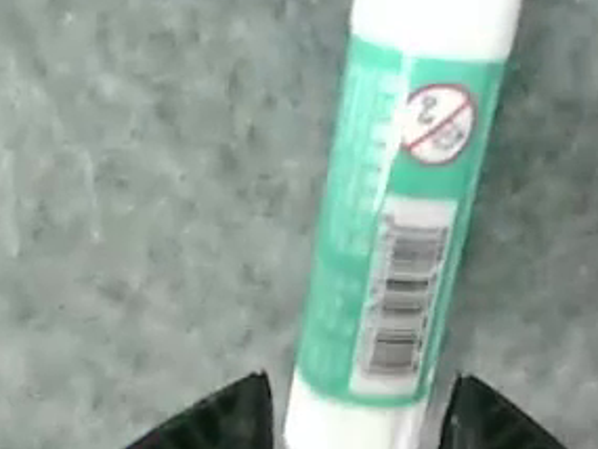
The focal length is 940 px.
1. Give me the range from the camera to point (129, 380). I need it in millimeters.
Point (129, 380) sits about 153 millimeters away.
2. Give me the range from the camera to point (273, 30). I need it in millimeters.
Point (273, 30) sits about 134 millimeters away.
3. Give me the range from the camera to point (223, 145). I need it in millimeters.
Point (223, 145) sits about 140 millimeters away.
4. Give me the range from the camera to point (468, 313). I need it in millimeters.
Point (468, 313) sits about 146 millimeters away.
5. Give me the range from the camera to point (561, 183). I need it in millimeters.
Point (561, 183) sits about 139 millimeters away.
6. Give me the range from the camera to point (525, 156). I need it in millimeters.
Point (525, 156) sits about 138 millimeters away.
